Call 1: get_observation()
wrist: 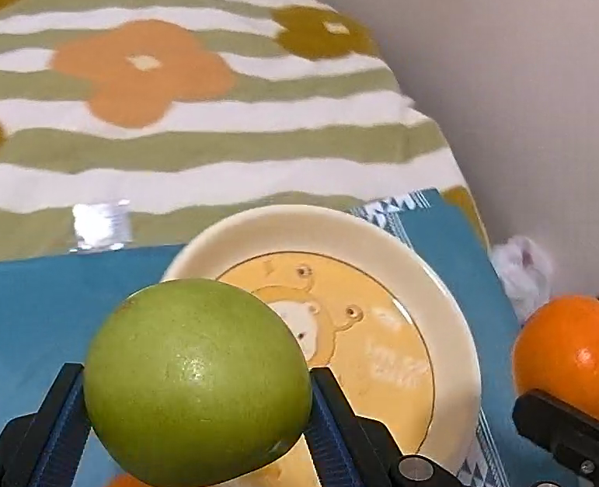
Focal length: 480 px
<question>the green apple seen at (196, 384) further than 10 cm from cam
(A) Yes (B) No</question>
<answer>B</answer>
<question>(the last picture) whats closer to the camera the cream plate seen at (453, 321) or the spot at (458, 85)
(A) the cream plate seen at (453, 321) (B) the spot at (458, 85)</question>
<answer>A</answer>
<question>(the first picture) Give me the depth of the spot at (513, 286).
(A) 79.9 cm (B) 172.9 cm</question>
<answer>A</answer>
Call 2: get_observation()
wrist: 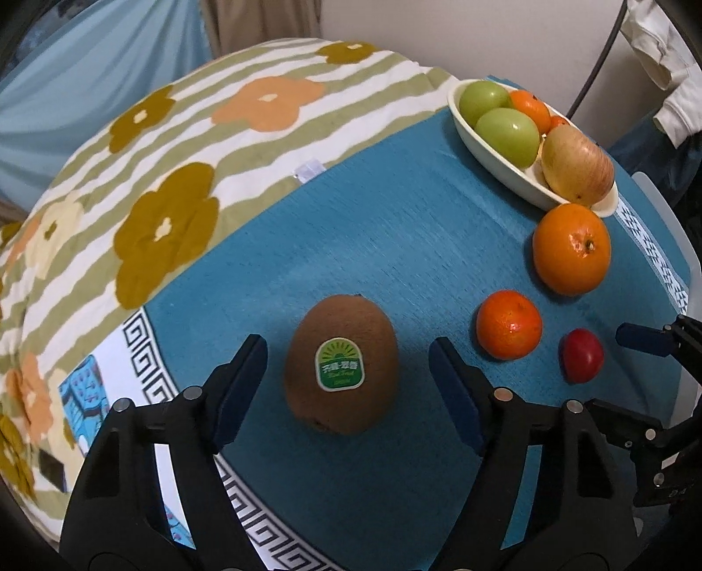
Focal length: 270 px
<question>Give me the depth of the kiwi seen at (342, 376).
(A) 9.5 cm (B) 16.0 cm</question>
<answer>A</answer>
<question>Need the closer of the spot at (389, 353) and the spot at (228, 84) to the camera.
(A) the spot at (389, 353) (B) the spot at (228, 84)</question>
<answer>A</answer>
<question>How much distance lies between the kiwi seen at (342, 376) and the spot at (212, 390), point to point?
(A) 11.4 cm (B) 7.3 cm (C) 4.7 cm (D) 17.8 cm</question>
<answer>C</answer>
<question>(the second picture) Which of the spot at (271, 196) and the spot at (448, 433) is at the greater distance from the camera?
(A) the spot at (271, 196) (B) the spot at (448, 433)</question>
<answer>A</answer>
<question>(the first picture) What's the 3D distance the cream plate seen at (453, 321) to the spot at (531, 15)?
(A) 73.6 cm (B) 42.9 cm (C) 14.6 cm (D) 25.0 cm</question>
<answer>A</answer>
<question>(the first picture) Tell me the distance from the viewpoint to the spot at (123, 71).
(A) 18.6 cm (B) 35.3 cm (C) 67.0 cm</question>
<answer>C</answer>
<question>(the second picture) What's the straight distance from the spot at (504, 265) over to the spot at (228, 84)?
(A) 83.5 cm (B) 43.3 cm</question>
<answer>A</answer>
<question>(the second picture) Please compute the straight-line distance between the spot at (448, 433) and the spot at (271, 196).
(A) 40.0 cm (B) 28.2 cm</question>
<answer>A</answer>
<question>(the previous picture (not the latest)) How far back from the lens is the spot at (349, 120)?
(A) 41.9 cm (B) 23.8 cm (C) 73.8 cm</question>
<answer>C</answer>
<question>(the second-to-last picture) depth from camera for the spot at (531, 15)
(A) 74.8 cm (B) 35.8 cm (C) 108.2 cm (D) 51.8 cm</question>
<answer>A</answer>
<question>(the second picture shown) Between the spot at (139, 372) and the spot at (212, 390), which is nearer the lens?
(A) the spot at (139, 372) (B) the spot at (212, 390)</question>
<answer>B</answer>
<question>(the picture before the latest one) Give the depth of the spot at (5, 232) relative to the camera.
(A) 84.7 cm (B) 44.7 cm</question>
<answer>B</answer>
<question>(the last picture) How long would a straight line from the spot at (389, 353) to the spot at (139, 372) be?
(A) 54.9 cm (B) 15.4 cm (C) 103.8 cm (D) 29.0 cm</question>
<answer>B</answer>
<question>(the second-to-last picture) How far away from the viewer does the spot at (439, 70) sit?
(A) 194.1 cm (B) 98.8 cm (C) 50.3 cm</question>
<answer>B</answer>
